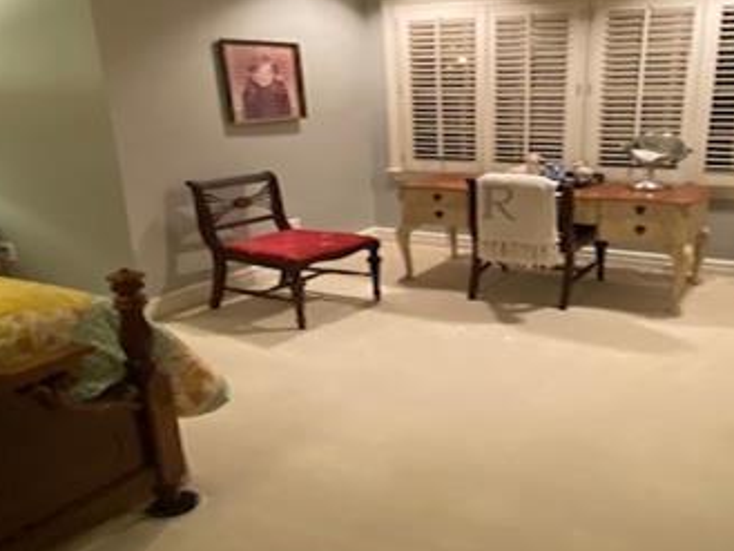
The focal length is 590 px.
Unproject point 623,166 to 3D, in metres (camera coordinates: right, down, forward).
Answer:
(1.81, -0.77, 3.88)

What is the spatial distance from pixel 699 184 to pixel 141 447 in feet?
11.3

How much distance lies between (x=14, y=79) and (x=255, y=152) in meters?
1.36

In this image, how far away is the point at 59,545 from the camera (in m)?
2.04

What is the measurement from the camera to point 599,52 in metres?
3.70

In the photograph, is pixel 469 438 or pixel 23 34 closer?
pixel 469 438

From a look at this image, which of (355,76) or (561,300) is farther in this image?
(355,76)

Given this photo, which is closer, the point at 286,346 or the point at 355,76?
the point at 286,346

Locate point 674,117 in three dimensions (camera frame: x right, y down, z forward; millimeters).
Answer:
(2060, -1054, 3586)

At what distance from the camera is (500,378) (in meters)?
2.74

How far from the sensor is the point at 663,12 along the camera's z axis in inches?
134

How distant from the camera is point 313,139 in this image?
4376 mm

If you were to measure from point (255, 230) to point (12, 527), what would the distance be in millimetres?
2449

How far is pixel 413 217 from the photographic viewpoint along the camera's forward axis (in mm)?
3894

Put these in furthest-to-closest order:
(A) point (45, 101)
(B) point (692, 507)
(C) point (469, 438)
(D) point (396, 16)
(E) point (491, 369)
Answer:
(D) point (396, 16) > (A) point (45, 101) > (E) point (491, 369) > (C) point (469, 438) > (B) point (692, 507)

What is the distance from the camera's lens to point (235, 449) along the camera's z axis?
2431 millimetres

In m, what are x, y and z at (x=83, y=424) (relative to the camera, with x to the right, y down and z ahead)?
(-0.78, 0.40, 1.91)

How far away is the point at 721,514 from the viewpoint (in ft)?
6.03

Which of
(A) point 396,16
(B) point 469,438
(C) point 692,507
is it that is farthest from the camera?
(A) point 396,16

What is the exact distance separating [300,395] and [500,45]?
2820mm

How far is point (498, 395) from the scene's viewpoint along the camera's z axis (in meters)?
2.60

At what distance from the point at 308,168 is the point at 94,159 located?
1461mm

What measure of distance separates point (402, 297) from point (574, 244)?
1.12 meters
